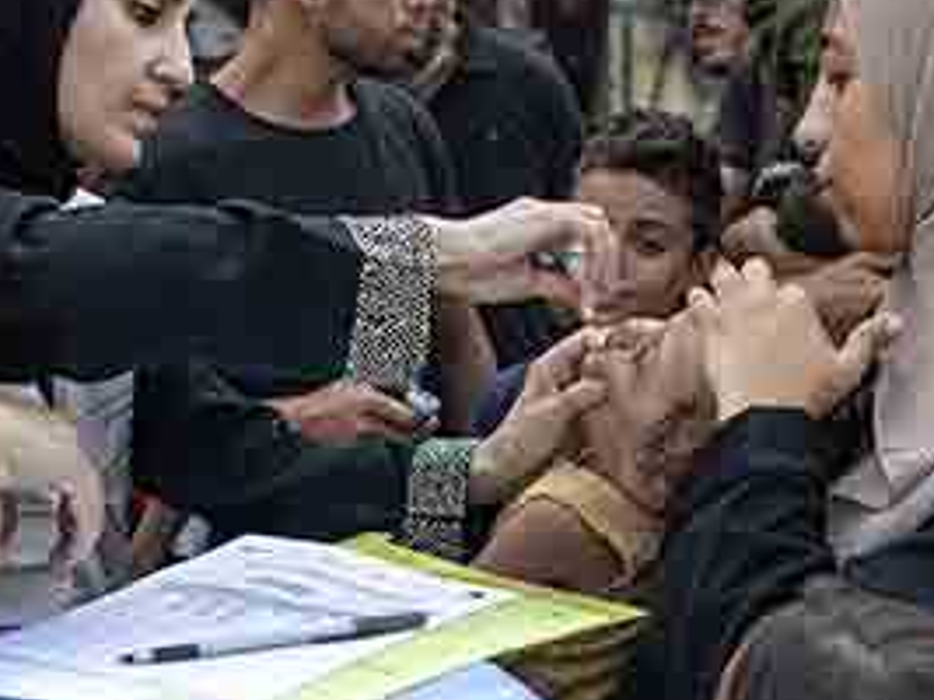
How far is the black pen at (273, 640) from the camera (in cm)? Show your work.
Edges: (122, 663), (427, 618)
Physical size across the line of sight ≈ 18.9 cm
Size in the image = √((427 - 122)² + (663 - 618)²) = 308 px
Focal length ≈ 1740 px
Depth = focal length · physical size / size in the image = 1740 · 18.9 / 308 = 106.8 cm
